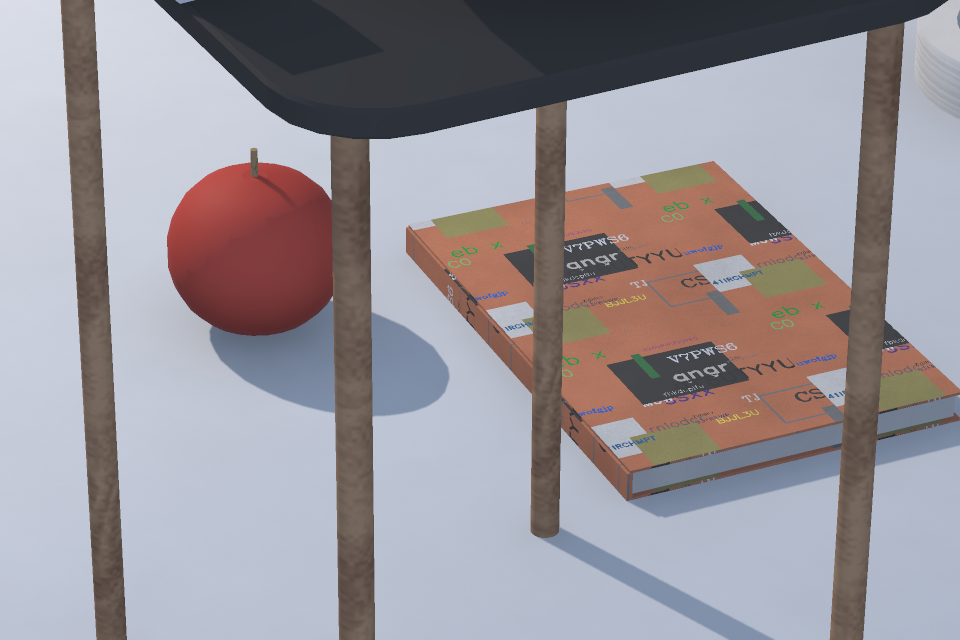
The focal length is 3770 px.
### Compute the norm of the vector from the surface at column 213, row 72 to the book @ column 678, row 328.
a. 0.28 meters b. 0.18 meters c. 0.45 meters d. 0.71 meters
a. 0.28 meters

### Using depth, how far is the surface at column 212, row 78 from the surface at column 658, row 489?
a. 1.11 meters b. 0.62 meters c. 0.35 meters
c. 0.35 meters

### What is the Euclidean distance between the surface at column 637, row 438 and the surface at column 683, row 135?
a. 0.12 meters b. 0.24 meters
b. 0.24 meters

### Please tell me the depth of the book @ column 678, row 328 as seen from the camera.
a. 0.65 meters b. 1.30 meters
b. 1.30 meters

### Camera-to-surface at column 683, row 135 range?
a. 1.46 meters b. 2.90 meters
a. 1.46 meters

